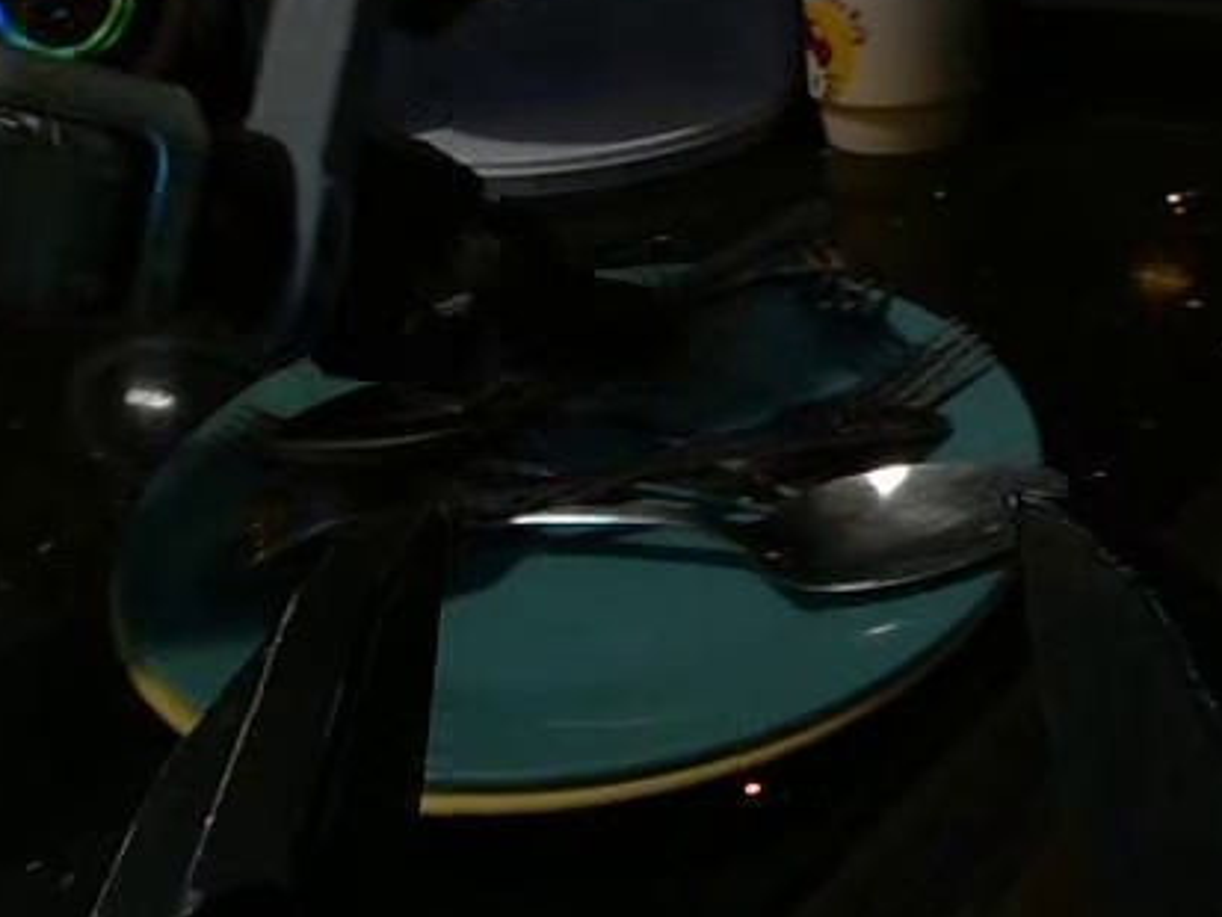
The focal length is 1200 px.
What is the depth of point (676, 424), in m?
0.329
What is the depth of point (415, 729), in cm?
9.4
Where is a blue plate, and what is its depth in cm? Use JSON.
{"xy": [625, 670], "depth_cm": 24.6}
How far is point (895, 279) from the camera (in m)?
0.417
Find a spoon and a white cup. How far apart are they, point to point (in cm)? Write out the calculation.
Spoon: at (895, 528), depth ≈ 25.1 cm
White cup: at (895, 10), depth ≈ 50.1 cm
Gap in the image plane ≈ 19.0 cm
Depth gap = 50.1 - 25.1 = 25.0 cm
Total distance = sqrt(gap in the image plane^2 + depth gap^2) = sqrt(19.0^2 + 25.0^2) = 31.4 cm
